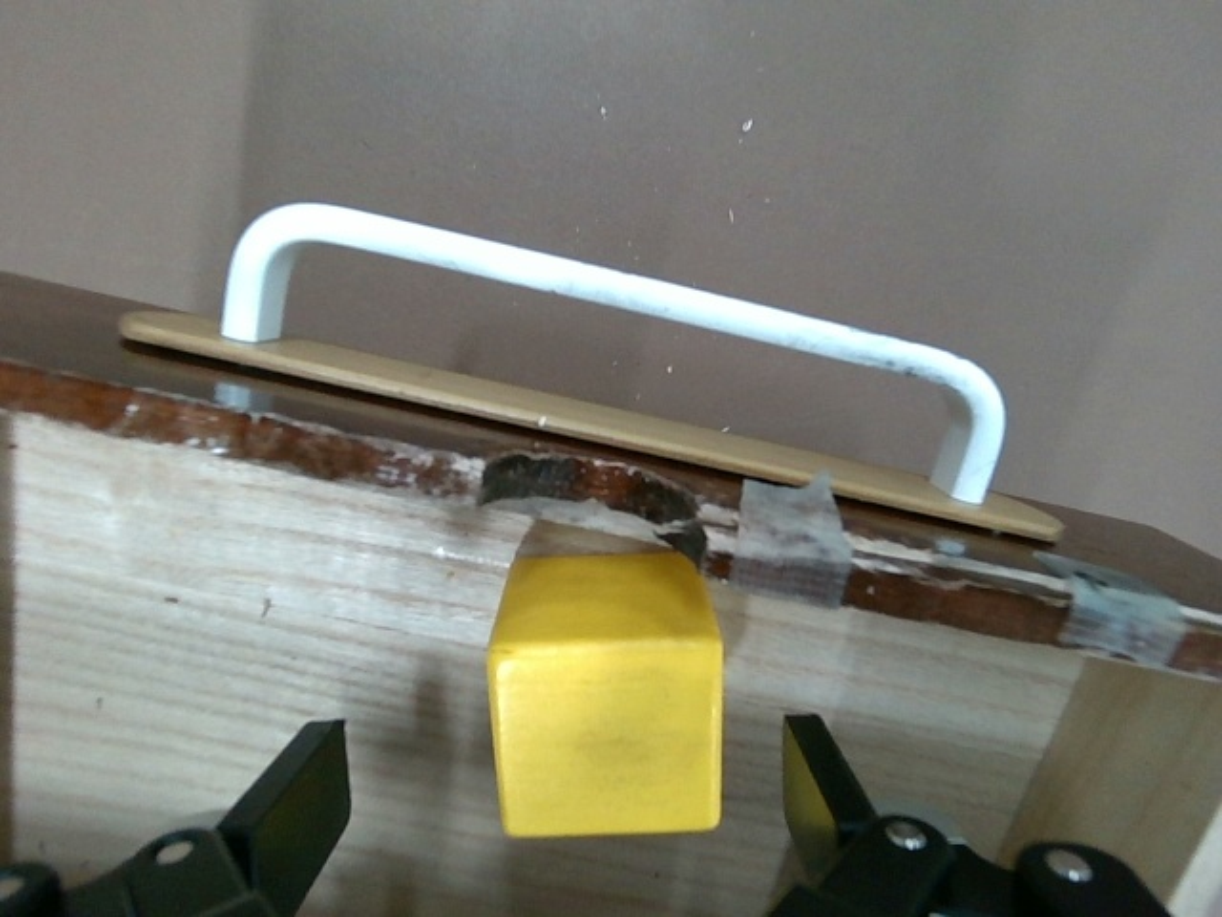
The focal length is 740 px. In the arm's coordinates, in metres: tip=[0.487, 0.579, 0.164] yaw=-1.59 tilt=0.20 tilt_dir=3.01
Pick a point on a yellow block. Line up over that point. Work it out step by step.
Yellow block: pixel (604, 650)
Where the gripper would land: (567, 730)
Offset right in the picture ≈ 0.009 m
Offset up in the picture ≈ 0.029 m
Picture right, in the arm's axes = (cos(yaw), sin(yaw)) = (cos(-1.59), sin(-1.59)) = (-0.019, -1.000)
Picture up, in the arm's axes = (-sin(yaw), cos(yaw)) = (1.000, -0.019)
Move = offset right * picture right + offset up * picture up = 0.009 * (-0.019, -1.000) + 0.029 * (1.000, -0.019) = (0.029, -0.010) m
Target = tip + move = (0.487, 0.579) + (0.029, -0.010) = (0.516, 0.569) m
Length of the move = sqrt(0.029^2 + (-0.010)^2) = 0.031 m
Lined up already (within 0.02 m)? 0.031 >= 0.02, so no
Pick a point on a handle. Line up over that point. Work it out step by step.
Handle: pixel (264, 256)
Where the gripper would land: (567, 730)
Offset right in the picture ≈ -0.057 m
Offset up in the picture ≈ 0.102 m
Picture right, in the arm's axes = (cos(yaw), sin(yaw)) = (cos(-1.59), sin(-1.59)) = (-0.019, -1.000)
Picture up, in the arm's axes = (-sin(yaw), cos(yaw)) = (1.000, -0.019)
Move = offset right * picture right + offset up * picture up = -0.057 * (-0.019, -1.000) + 0.102 * (1.000, -0.019) = (0.103, 0.055) m
Target = tip + move = (0.487, 0.579) + (0.103, 0.055) = (0.590, 0.634) m
Length of the move = sqrt(0.103^2 + 0.055^2) = 0.117 m
Lined up already (within 0.02 m)? 0.117 >= 0.02, so no
